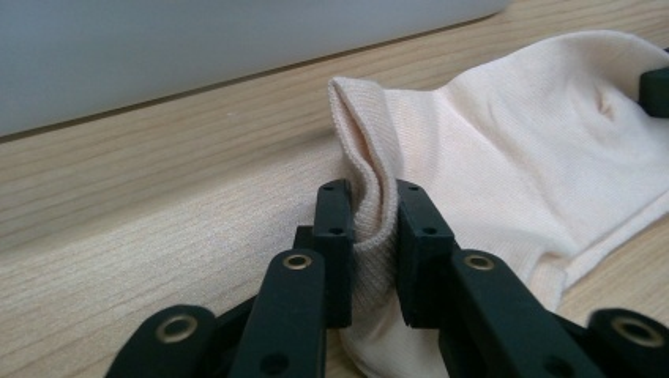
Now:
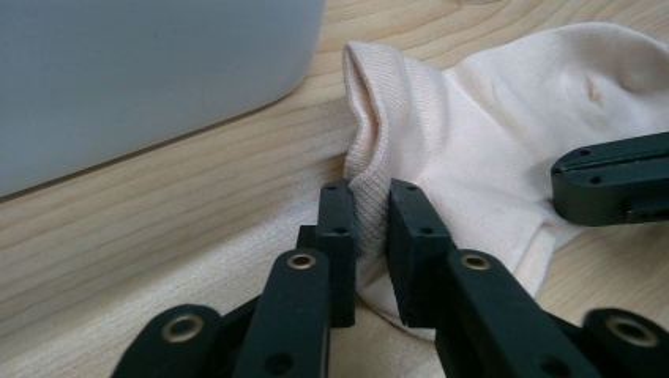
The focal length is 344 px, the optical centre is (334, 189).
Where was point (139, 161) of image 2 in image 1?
[416, 41]
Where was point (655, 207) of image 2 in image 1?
out of view
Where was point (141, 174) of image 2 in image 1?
[420, 48]
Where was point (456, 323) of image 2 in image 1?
on the gripper
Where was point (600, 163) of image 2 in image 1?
moved
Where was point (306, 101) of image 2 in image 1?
[509, 18]
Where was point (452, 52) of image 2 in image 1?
out of view
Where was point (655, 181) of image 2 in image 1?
out of view
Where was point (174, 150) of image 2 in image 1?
[435, 37]
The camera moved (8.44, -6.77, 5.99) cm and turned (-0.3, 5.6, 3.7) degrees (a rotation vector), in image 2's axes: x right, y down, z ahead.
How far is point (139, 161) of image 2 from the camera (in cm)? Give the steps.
Same point in image 1: (416, 41)
Lens distortion: small
Without the rotation = (416, 41) rotated by (0.3, -5.6, -3.7) degrees = (372, 38)
Disparity in x = 372 - 139 = 233 px
Pixels from centre = 372 - 334 = 38 px
Depth = (focal length * move right - pixels from centre * move ahead) / disparity = (344 * 8.44 - 38 * 5.99) / 233 = (2903.36 - 227.62) / 233 = 2675.74 / 233 = 11.5 cm
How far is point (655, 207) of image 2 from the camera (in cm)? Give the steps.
Same point in image 1: out of view, so can't triangulate
Depth by eye ~ 10.5 cm
